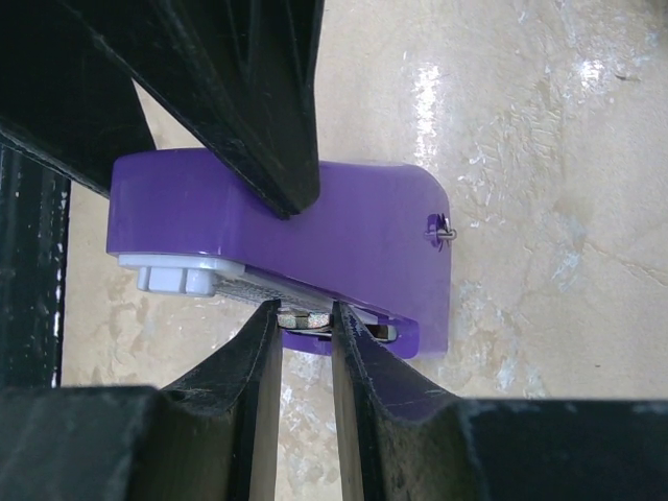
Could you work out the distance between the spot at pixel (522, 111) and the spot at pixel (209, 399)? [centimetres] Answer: Roughly 27.6 cm.
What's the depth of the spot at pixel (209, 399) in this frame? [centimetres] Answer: Roughly 7.2 cm.
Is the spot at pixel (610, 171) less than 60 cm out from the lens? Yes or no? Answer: Yes.
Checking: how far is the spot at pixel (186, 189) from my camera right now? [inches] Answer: Roughly 3.9 in.
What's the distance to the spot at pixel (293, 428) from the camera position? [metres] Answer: Roughly 0.292 m.
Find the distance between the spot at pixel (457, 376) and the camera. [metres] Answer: Roughly 0.278 m.
